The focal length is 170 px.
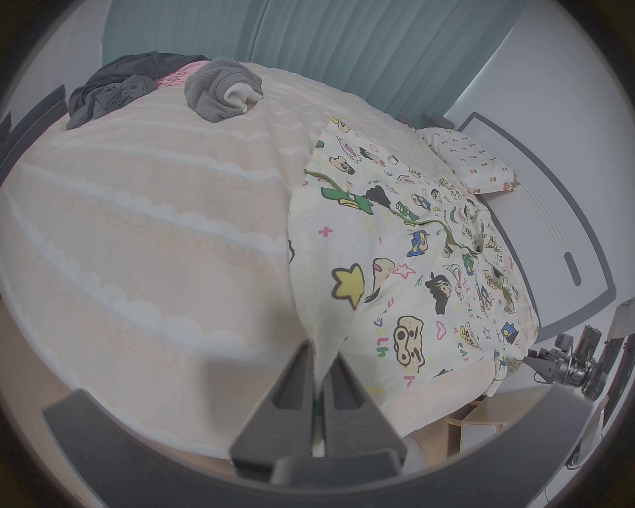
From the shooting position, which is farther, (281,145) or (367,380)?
(281,145)

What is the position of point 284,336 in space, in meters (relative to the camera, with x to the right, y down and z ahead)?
(-0.021, 0.055, 0.105)

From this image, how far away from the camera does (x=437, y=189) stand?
350mm

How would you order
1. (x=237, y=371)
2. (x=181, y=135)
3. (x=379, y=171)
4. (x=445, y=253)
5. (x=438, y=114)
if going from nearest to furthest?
(x=237, y=371) < (x=181, y=135) < (x=445, y=253) < (x=379, y=171) < (x=438, y=114)

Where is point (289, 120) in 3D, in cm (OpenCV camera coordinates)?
(-4.8, -24.3, 26.2)

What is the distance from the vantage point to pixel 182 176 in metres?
0.135

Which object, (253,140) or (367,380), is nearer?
(367,380)

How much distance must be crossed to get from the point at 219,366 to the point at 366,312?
0.112m

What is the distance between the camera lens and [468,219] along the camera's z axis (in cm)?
36.4

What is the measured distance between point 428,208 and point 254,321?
1.110 ft

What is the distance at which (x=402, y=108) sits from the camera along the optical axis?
43.63 inches

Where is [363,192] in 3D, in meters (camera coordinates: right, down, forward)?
(0.062, -0.079, 0.212)

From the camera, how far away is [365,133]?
0.383m

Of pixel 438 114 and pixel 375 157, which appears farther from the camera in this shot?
pixel 438 114

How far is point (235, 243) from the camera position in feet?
0.406

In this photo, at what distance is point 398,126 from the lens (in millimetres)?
768

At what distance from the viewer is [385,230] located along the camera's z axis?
0.156 m

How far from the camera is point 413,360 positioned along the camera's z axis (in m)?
0.127

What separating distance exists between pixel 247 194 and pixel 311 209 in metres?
0.073

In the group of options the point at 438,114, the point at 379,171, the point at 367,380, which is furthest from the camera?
the point at 438,114

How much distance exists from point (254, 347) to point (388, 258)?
0.412 feet

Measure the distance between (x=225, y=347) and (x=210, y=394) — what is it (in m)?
0.031

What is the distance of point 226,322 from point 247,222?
81 mm
